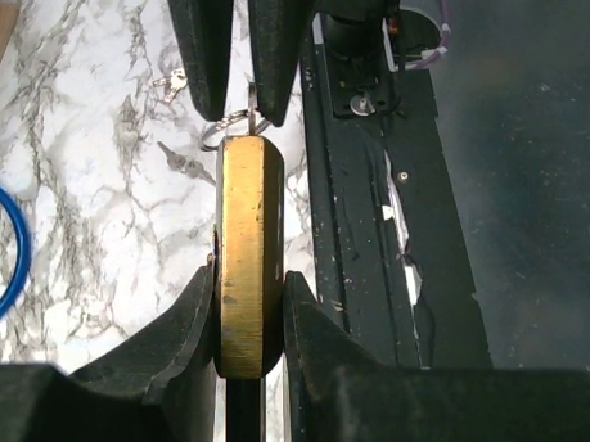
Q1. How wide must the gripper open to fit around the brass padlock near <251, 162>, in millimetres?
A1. approx. 14 millimetres

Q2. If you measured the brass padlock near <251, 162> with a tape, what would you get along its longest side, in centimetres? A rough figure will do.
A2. approx. 5 centimetres

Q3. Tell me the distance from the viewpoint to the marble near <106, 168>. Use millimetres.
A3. approx. 566 millimetres

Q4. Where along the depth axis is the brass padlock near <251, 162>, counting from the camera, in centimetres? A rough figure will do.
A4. approx. 10 centimetres

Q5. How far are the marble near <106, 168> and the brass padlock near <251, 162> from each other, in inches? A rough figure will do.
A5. approx. 20 inches

